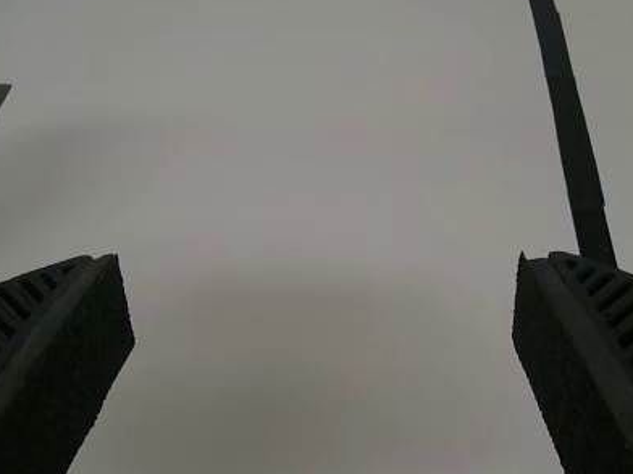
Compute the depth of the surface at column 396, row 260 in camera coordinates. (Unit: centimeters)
About 31.8 centimeters.
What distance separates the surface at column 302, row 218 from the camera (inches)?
The depth is 13.2 inches.
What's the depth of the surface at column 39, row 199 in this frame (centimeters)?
Depth: 34.6 centimeters.
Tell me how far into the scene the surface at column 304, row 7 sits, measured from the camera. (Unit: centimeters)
Approximately 44.8 centimeters.
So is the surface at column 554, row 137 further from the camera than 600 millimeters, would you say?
nope
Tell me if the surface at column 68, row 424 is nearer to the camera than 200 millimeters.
yep
